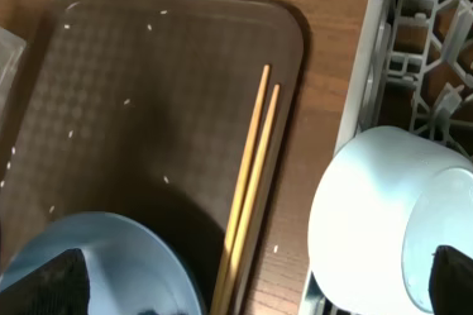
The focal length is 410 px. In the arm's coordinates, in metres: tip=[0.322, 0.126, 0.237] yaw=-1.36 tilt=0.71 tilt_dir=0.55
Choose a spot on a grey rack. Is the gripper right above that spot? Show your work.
Grey rack: at (406, 1)
Going straight down, the gripper lands at: (331, 256)
Gap right in the picture ≈ 0.057 m
Gap up in the picture ≈ 0.198 m
Picture right, in the arm's axes = (cos(yaw), sin(yaw)) = (cos(-1.36), sin(-1.36)) = (0.209, -0.978)
Picture up, in the arm's axes = (-sin(yaw), cos(yaw)) = (0.978, 0.209)
Move = gap right × picture right + gap up × picture up = 0.057 × (0.209, -0.978) + 0.198 × (0.978, 0.209) = (0.206, -0.014) m
Goal = tip + move = (0.322, 0.126) + (0.206, -0.014) = (0.528, 0.112) m
Distance to move = √(0.206² + (-0.014)²) = 0.206 m
Lined up (within 0.02 m)? 0.206 ≥ 0.02, so no
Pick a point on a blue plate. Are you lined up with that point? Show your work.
Blue plate: at (142, 285)
Going straight down, the gripper lands at: (331, 256)
Gap right in the picture ≈ -0.177 m
Gap up in the picture ≈ -0.034 m
Picture right, in the arm's axes = (cos(yaw), sin(yaw)) = (cos(-1.36), sin(-1.36)) = (0.209, -0.978)
Picture up, in the arm's axes = (-sin(yaw), cos(yaw)) = (0.978, 0.209)
Move = gap right × picture right + gap up × picture up = -0.177 × (0.209, -0.978) + (-0.034) × (0.978, 0.209) = (-0.070, 0.166) m
Goal = tip + move = (0.322, 0.126) + (-0.070, 0.166) = (0.252, 0.292) m
Distance to move = √((-0.070)² + 0.166²) = 0.180 m
Lined up (within 0.02 m)? 0.180 ≥ 0.02, so no
